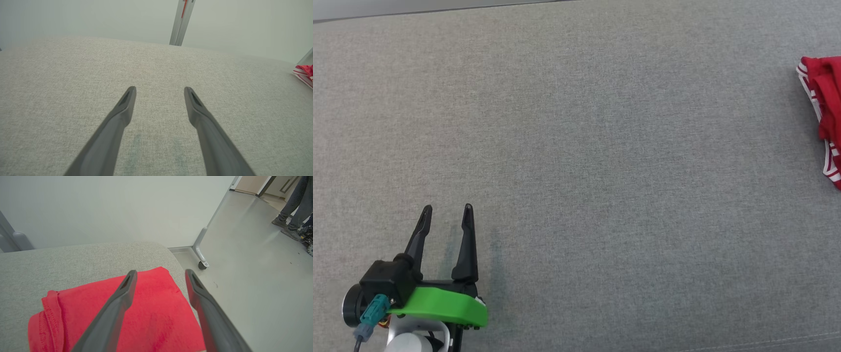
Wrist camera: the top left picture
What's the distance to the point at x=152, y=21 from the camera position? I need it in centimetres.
60.6 centimetres
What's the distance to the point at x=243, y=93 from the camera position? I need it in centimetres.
23.8 centimetres
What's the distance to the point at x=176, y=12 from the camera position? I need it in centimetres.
58.7 centimetres
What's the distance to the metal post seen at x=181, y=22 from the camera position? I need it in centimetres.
62.1 centimetres
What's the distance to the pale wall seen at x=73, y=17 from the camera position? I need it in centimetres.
56.2 centimetres
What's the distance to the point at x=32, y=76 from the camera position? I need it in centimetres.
19.5 centimetres
